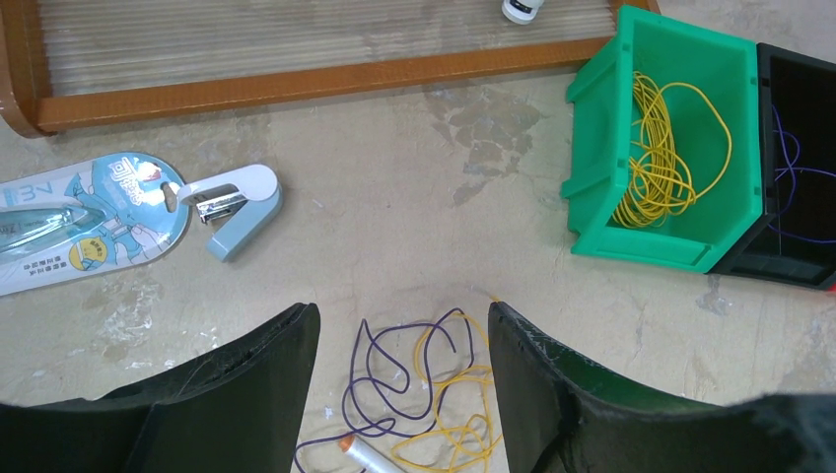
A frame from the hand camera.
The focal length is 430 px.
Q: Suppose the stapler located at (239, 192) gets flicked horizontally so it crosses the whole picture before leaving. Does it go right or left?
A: right
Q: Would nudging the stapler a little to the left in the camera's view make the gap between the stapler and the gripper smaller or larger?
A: larger
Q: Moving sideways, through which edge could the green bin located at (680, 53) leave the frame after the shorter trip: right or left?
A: right
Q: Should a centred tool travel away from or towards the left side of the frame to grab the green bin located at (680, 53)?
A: away from
